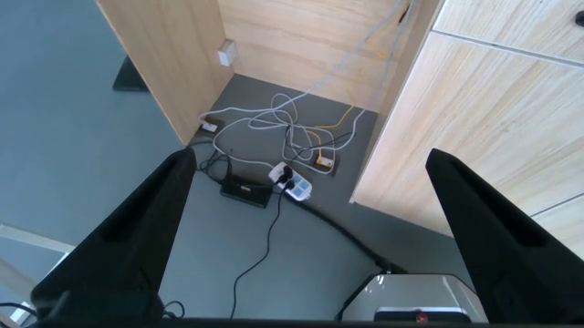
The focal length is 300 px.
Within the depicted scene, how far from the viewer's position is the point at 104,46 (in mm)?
1498

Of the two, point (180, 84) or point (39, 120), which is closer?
point (180, 84)

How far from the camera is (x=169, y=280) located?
0.996m

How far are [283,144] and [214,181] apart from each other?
30.2cm

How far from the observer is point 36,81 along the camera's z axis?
140.4 centimetres

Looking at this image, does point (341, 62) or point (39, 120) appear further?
point (39, 120)

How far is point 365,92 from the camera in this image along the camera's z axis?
120.8cm

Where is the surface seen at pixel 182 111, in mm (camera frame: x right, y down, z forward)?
(-401, -205, 1145)

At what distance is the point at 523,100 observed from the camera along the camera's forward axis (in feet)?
1.724

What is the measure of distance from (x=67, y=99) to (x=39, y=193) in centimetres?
45.1

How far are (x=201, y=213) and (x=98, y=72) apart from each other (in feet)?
2.919

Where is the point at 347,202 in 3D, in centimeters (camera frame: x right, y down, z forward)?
(20.8, 13.3, 112.1)

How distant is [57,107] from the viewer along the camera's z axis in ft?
4.373

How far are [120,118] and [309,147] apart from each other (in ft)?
2.656

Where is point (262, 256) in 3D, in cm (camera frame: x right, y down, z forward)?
(-9.4, 30.5, 103.5)

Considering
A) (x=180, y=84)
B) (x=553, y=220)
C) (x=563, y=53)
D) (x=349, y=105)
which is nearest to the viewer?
(x=563, y=53)

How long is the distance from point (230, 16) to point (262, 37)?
13.9 cm

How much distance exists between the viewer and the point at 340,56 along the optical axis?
1.117 m

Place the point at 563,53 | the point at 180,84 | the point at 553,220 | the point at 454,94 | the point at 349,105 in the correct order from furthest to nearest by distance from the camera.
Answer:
1. the point at 349,105
2. the point at 180,84
3. the point at 553,220
4. the point at 454,94
5. the point at 563,53

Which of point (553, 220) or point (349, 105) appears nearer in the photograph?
point (553, 220)

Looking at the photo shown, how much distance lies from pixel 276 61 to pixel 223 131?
361mm

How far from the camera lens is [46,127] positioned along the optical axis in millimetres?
1289

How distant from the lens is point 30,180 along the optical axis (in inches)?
46.11
